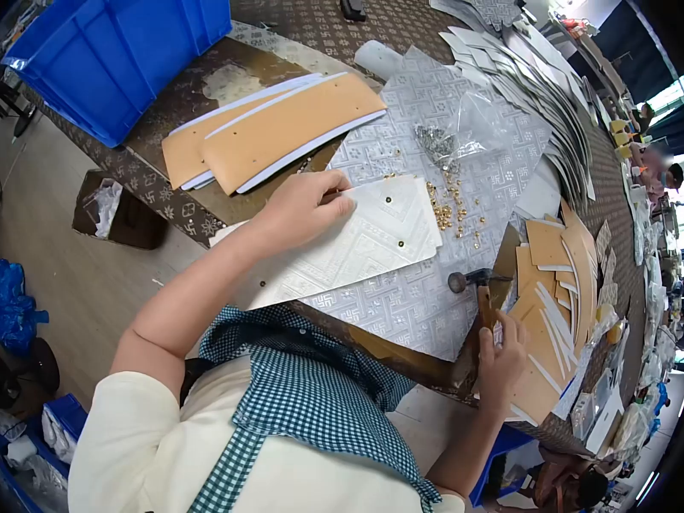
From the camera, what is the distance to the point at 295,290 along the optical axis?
325mm

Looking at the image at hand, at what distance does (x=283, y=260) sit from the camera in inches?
12.77

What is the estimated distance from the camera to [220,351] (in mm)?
396

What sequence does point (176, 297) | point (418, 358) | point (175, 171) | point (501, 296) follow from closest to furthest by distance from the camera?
point (176, 297) → point (175, 171) → point (418, 358) → point (501, 296)

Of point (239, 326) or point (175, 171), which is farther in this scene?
point (239, 326)

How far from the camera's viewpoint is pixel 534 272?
42.2 cm

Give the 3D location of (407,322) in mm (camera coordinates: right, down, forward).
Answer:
(94, 94, 361)

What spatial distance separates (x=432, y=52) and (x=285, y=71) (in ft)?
1.208

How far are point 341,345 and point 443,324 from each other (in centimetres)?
22.1

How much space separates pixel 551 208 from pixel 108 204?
1.437 meters

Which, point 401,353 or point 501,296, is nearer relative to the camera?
point 401,353

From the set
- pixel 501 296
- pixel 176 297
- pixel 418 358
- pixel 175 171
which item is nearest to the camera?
pixel 176 297

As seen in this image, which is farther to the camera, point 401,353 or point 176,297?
point 401,353

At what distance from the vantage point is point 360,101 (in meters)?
0.373

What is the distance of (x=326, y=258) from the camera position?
0.327 m

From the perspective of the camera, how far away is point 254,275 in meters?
0.321

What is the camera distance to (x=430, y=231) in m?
0.337

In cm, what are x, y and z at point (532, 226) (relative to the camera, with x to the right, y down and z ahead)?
(39.8, -6.1, 43.8)

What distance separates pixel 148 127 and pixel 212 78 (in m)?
0.143

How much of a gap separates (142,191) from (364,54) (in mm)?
455

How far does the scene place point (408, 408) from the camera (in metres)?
1.119

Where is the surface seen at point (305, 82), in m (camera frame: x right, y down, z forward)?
(-0.056, -0.285, 0.359)

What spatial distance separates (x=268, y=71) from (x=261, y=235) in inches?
13.28
